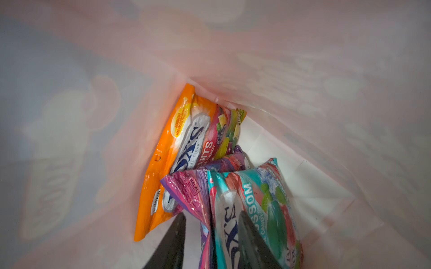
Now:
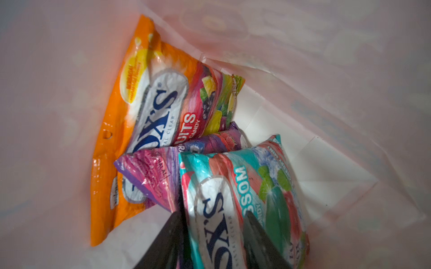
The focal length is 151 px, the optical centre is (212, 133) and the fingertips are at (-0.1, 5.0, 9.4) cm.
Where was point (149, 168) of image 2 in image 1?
[184, 186]
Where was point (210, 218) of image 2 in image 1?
[228, 222]
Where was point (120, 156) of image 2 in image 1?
[165, 175]
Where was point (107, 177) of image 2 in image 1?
[152, 190]
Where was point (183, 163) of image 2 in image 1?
[212, 178]
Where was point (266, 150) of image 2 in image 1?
[266, 171]
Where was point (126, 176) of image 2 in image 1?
[168, 191]
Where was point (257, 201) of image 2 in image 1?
[260, 211]
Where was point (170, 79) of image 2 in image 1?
[201, 119]
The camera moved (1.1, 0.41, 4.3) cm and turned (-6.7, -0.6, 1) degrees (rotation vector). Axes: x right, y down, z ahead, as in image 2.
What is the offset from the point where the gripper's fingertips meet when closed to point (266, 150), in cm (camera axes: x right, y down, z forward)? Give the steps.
In image 1: (266, 171)
Lens distortion: small
With the camera's turn undone = (266, 171) rotated by (6.7, 0.6, -1) degrees = (267, 152)
Parallax in y = 152 − 150 = 2 px, too small to triangulate
Depth by eye ≈ 13.3 cm
Right of the camera = (x − centre x) × depth / focal length = (266 − 212) × 13.3 / 151 = 4.8 cm
Down from the camera = (y − centre y) × depth / focal length = (150 − 133) × 13.3 / 151 = 1.5 cm
From the fingertips = (right, down, depth) − fingertips = (4.8, 1.5, 13.3) − (-0.1, 5.0, 9.4) = (4.9, -3.5, 3.9) cm
Between the fingers? no
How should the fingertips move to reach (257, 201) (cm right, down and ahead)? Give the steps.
In image 1: (260, 211)
Lens distortion: small, but non-square pixels can throw off triangulation
Depth by eye ≈ 10.0 cm
Right of the camera ≈ 3.0 cm
Down from the camera ≈ 4.2 cm
From the fingertips = (right, down, depth) − fingertips = (3.0, 4.2, 10.0) − (-0.1, 5.0, 9.4) = (3.1, -0.8, 0.6) cm
Between the fingers? maybe
